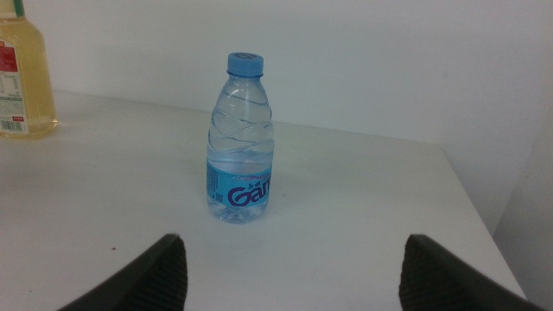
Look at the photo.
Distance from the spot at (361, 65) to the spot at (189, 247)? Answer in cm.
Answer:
39.5 cm
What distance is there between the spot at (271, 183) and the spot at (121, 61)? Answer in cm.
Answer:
35.1 cm
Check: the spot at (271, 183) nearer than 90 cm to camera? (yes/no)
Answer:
Yes
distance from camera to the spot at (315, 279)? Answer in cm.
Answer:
35.7 cm
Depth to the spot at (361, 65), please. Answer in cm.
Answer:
61.3 cm
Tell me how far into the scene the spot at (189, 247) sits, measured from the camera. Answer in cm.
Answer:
37.4 cm
